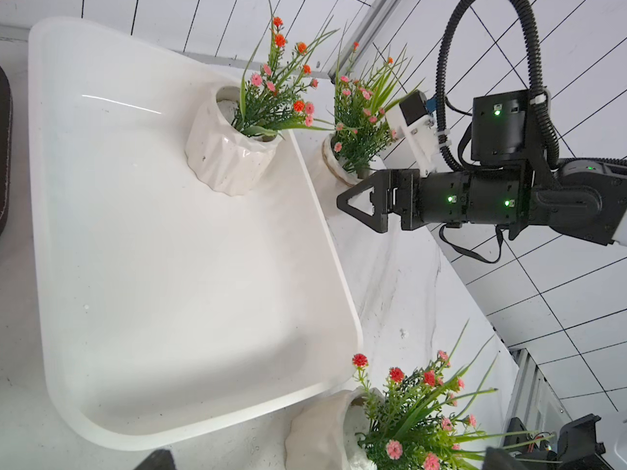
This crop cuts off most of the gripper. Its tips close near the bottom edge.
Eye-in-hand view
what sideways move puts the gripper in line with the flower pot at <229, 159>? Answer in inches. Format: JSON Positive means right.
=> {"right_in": -3.8}
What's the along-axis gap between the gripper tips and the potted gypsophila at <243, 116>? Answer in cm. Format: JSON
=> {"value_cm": 31.6}
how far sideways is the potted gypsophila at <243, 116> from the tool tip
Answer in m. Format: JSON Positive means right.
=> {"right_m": -0.080}
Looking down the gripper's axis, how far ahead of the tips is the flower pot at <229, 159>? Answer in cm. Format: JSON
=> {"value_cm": 30.9}
